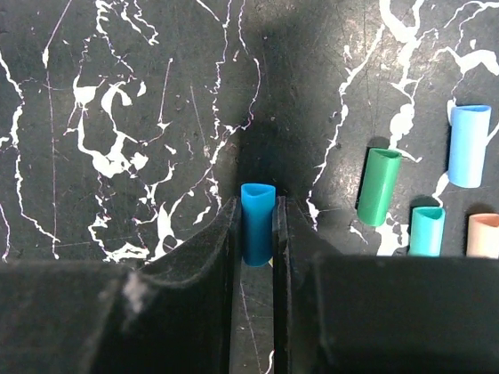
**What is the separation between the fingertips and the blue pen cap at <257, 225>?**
The fingertips are 0.020 metres from the blue pen cap at <257, 225>.

